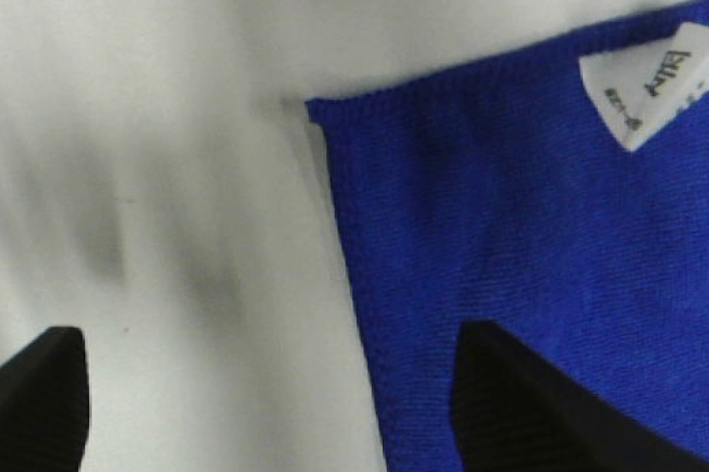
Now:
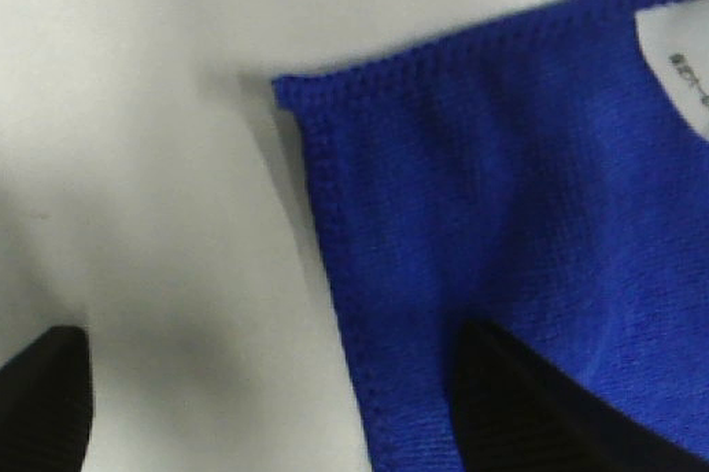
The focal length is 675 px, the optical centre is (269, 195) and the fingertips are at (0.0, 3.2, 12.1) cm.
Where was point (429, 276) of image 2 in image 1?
[424, 257]
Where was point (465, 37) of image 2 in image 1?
[450, 74]
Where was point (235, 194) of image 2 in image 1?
[274, 188]
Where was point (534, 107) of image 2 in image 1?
[503, 127]
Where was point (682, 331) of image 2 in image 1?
[630, 310]
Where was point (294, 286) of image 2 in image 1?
[317, 262]
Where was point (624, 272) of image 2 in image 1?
[579, 260]
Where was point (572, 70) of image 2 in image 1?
[531, 100]
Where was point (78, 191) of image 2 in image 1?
[156, 184]
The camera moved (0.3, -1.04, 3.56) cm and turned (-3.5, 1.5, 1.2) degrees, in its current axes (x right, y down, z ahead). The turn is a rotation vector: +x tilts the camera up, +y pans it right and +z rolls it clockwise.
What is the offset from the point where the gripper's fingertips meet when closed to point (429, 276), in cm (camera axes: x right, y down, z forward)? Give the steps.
In image 1: (424, 257)
Lens distortion: small
Without the rotation = (424, 257) rotated by (3.5, -1.5, -1.2) degrees = (406, 212)
Disparity in y = 212 - 276 = -64 px
Pixels from centre = 212 - 195 = 17 px
Depth = (focal length * move down - pixels from centre * move ahead) / disparity = (675 * (-1.04) - 17 * 3.56) / (-64) = (-702 - 60.52) / (-64) = -762.52 / (-64) = 11.9 cm
Right of the camera = (x - centre x) * depth / focal length = (429 - 269) * 11.9 / 675 = 2.8 cm
Down from the camera = (y - centre y) * depth / focal length = (276 - 195) * 11.9 / 675 = 1.4 cm
Offset = (right, down, depth) - fingertips = (2.8, 1.4, 11.9) - (0.0, 3.2, 12.1) = (2.8, -1.8, -0.2) cm
Is that point where the fingertips would close? maybe
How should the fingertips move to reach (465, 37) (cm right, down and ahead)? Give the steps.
In image 1: (450, 74)
Lens distortion: small
Without the rotation = (450, 74) rotated by (3.5, -1.5, -1.2) degrees = (430, 28)
Disparity in x = 430 - 465 = -35 px
Pixels from centre = 430 - 269 = 161 px
Depth = (focal length * move right - pixels from centre * move ahead) / disparity = (675 * 0.3 - 161 * 3.56) / (-35) = (202.5 - 573.16) / (-35) = -370.66 / (-35) = 10.6 cm
Right of the camera = (x - centre x) * depth / focal length = (465 - 269) * 10.6 / 675 = 3.1 cm
Down from the camera = (y - centre y) * depth / focal length = (37 - 195) * 10.6 / 675 = -2.5 cm
Offset = (right, down, depth) - fingertips = (3.1, -2.5, 10.6) - (0.0, 3.2, 12.1) = (3.1, -5.7, -1.5) cm
Is that point where the fingertips would close? no
